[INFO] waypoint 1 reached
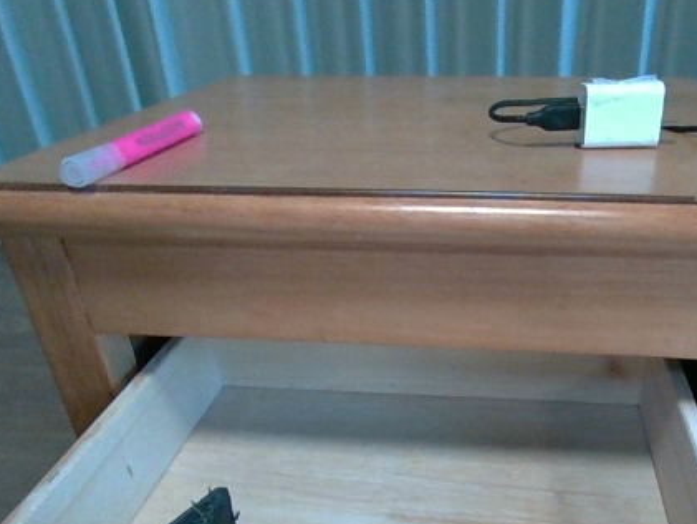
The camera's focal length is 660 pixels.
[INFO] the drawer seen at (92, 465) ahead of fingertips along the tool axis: 0.208 meters
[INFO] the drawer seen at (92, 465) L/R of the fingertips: left
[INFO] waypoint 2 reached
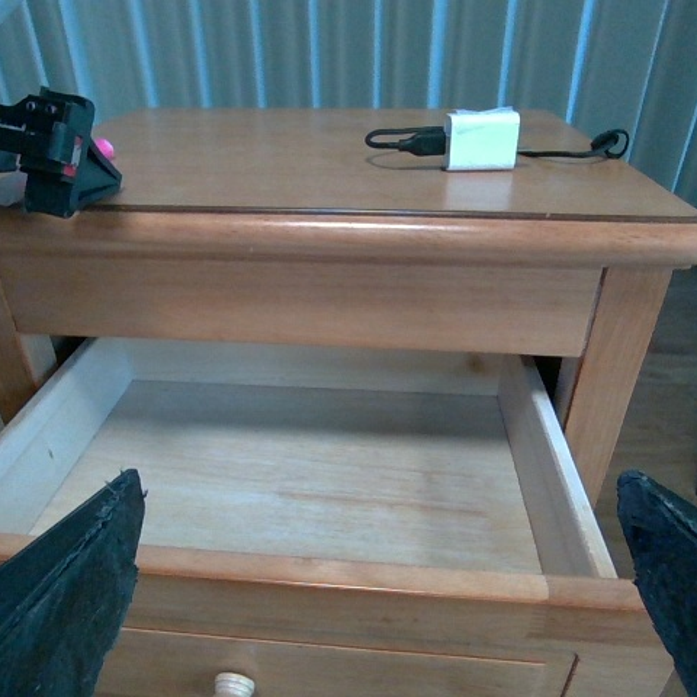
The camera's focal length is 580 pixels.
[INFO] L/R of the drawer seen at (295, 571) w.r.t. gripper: left
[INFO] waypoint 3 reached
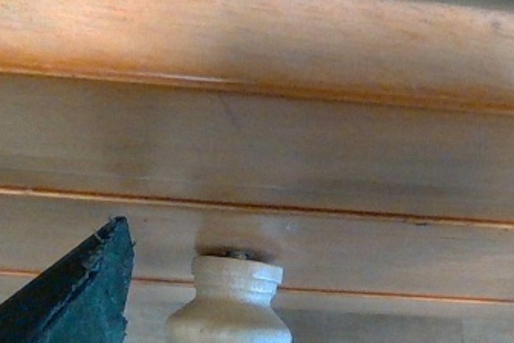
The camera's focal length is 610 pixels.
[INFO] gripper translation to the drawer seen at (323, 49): left by 0.008 meters, up by 0.041 meters, back by 0.016 meters
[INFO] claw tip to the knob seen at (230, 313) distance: 0.030 meters
